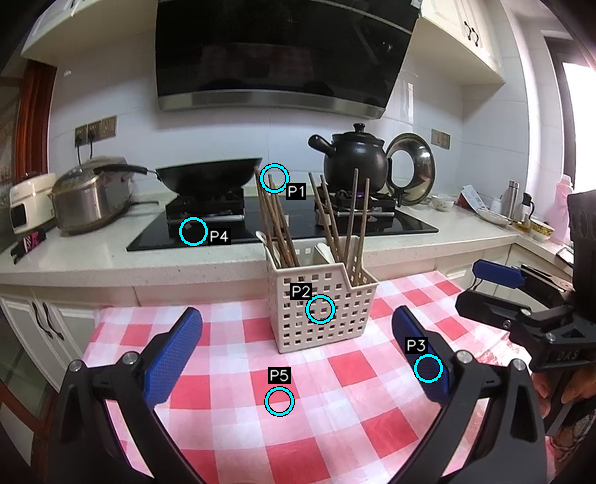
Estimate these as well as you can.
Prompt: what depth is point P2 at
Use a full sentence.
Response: In camera coordinates, point P2 has a depth of 29.5 centimetres.

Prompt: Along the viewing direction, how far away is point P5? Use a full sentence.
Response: From the viewpoint of this photo, point P5 is 23.7 centimetres away.

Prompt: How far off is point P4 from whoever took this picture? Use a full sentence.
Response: The camera is separated from point P4 by 48.6 centimetres.

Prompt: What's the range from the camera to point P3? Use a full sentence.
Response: Point P3 sits 6.6 centimetres from the camera.

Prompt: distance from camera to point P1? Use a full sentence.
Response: Point P1 has a depth from the camera of 93.7 centimetres.

